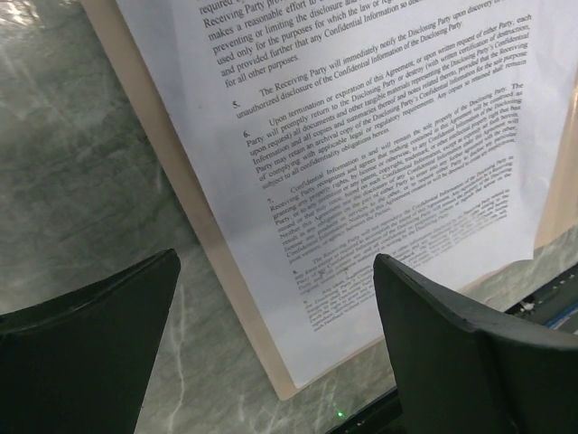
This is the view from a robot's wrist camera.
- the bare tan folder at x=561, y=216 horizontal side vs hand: right
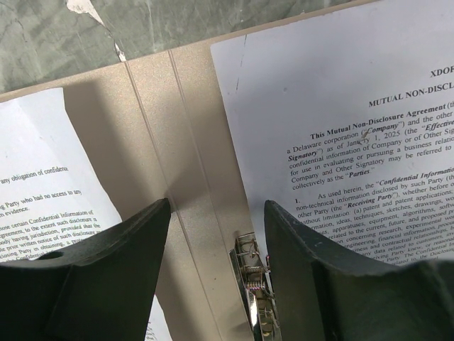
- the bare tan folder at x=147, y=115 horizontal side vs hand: left
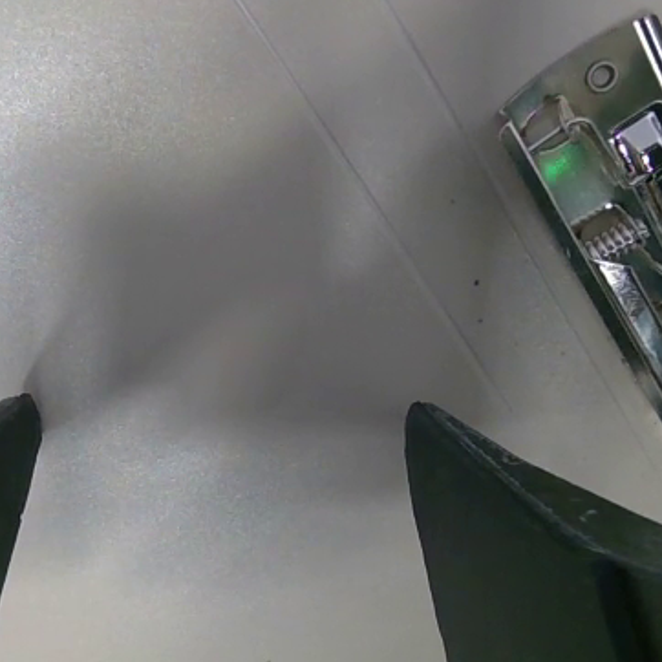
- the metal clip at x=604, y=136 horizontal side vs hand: right
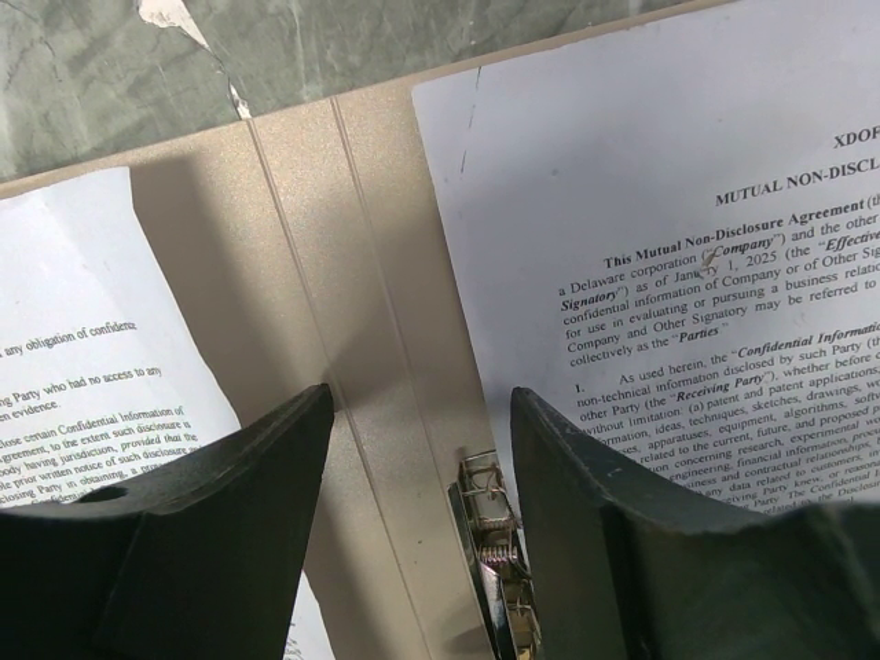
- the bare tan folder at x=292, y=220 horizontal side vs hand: left
